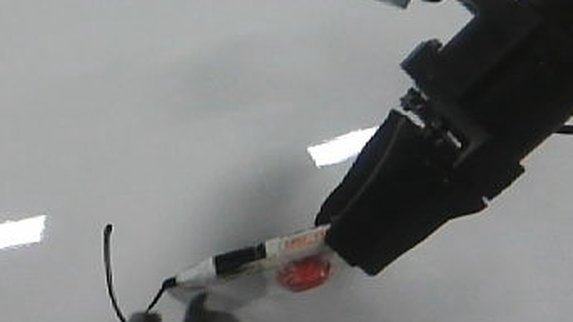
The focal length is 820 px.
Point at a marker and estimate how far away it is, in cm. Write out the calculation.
Location: (279, 251)
Edges: (166, 281), (324, 240)
Apparent size = √((324 − 166)² + (281 − 240)²) = 163 px
Actual size ≈ 8.8 cm
Depth = focal length × actual size / apparent size = 820 × 8.8 / 163 = 44.3 cm
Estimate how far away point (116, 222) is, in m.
0.433
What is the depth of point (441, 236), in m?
0.525
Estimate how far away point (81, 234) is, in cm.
42.2
